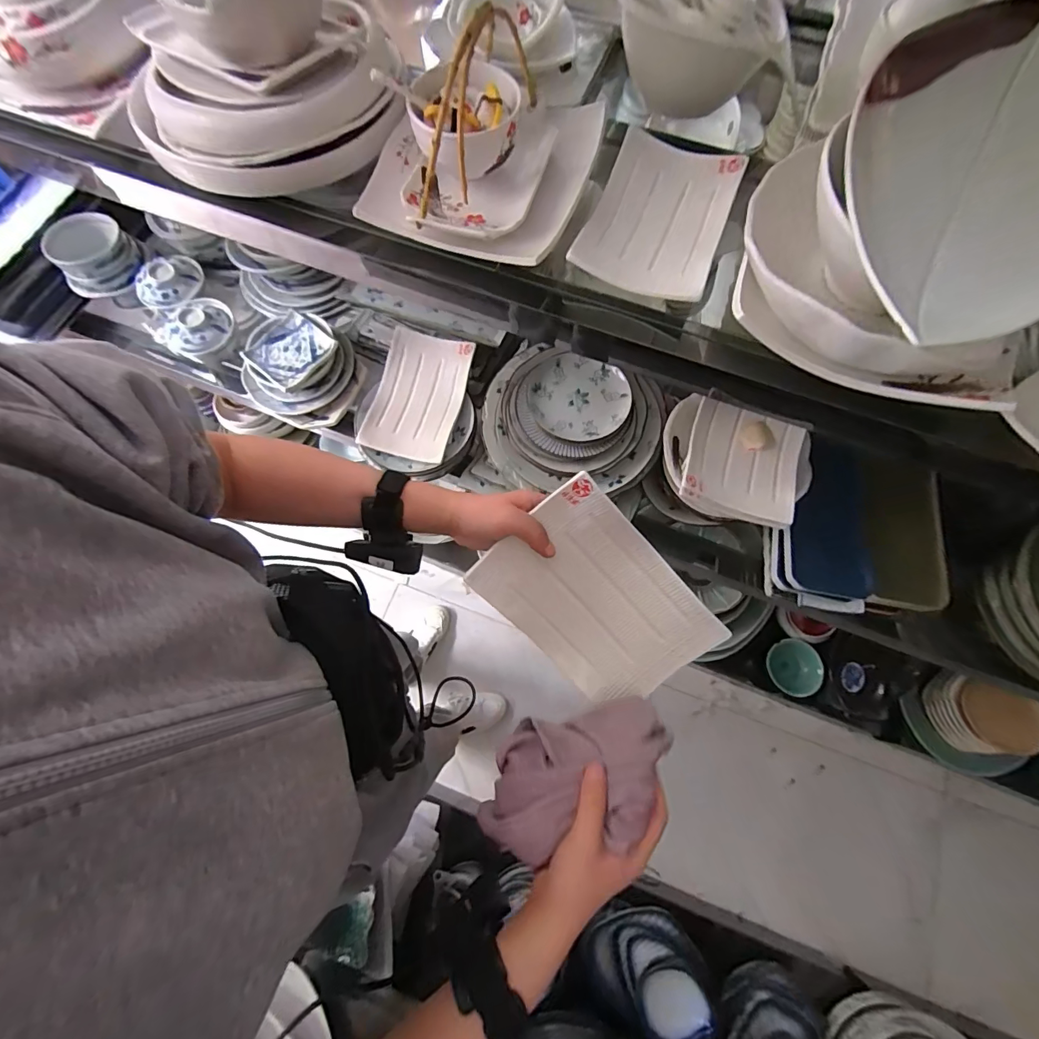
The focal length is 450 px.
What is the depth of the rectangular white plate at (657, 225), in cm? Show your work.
Edges: (678, 148), (629, 292)
Real span ≈ 16.8 cm
Apparent span = √((678 − 629)² + (292 − 148)²) = 152 px
Distance from the camera = focal length × real span / apparent span = 450 × 16.8 / 152 = 49.7 cm
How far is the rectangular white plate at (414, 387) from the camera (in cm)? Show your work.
Edges: (438, 337), (396, 456)
Real span ≈ 20.8 cm
Apparent span = √((438 − 396)² + (456 − 337)²) = 126 px
Distance from the camera = focal length × real span / apparent span = 450 × 20.8 / 126 = 74.3 cm
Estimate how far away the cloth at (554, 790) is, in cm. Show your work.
Edges: (479, 806), (655, 806)
Real span ≈ 14.7 cm
Apparent span = 655 − 479 = 176 px
Distance from the camera = focal length × real span / apparent span = 450 × 14.7 / 176 = 37.6 cm
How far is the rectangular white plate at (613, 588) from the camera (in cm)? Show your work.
Edges: (531, 512), (675, 672)
Real span ≈ 20.4 cm
Apparent span = √((675 − 531)² + (672 − 512)²) = 215 px
Distance from the camera = focal length × real span / apparent span = 450 × 20.4 / 215 = 42.7 cm
